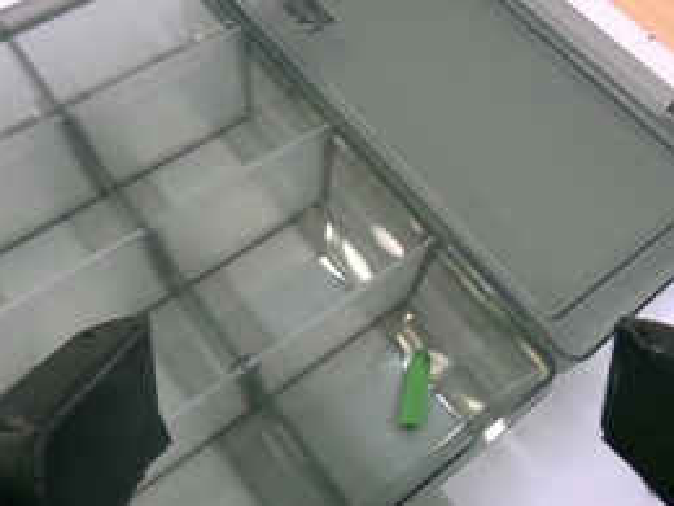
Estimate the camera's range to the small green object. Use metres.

0.174 meters

